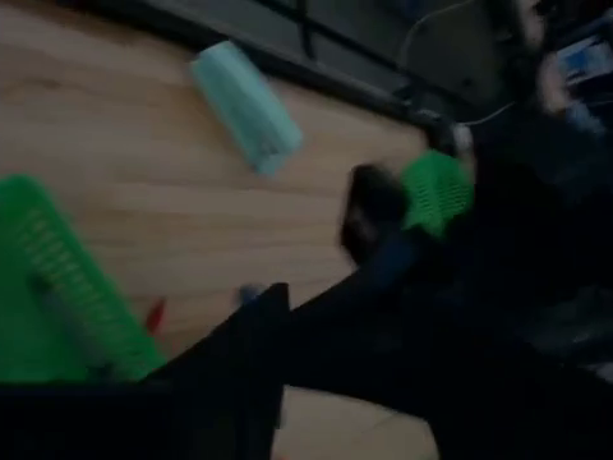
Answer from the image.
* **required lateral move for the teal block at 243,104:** left
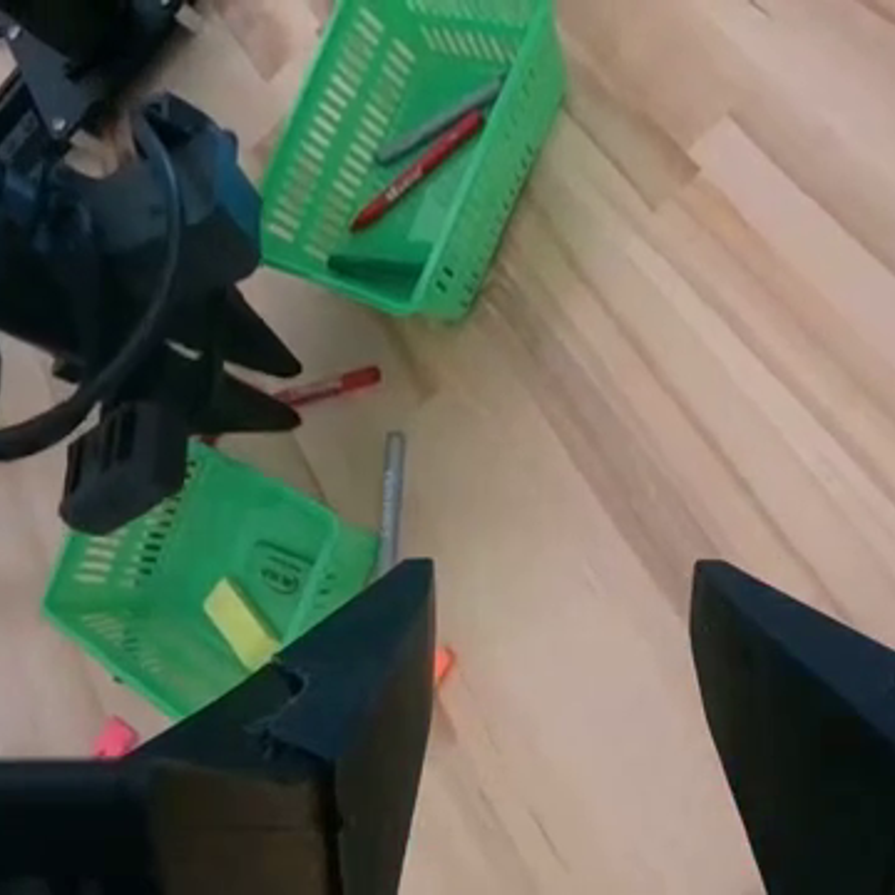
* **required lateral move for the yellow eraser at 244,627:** left
